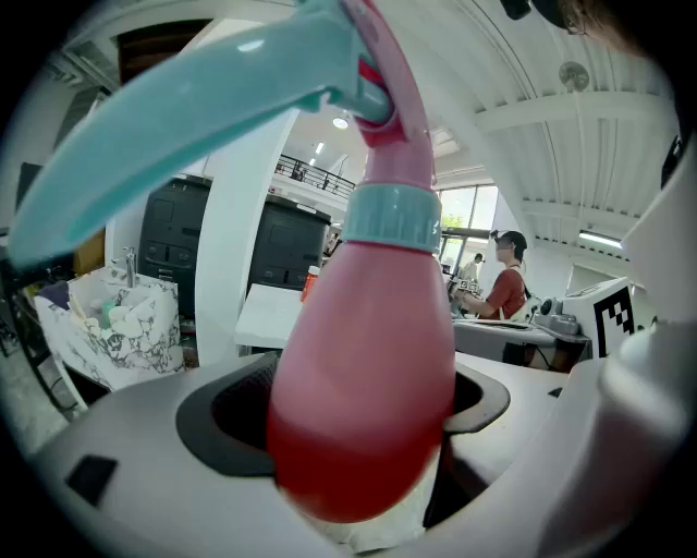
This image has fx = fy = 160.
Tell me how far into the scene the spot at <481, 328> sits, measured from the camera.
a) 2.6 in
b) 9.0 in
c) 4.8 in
c
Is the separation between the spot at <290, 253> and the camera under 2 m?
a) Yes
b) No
a
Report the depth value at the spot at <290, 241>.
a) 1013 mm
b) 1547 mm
a
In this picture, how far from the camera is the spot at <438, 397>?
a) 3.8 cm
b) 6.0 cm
b
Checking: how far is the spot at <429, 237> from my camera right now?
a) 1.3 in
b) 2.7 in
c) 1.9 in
b
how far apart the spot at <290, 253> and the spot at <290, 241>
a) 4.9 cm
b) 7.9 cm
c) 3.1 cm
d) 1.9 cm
b
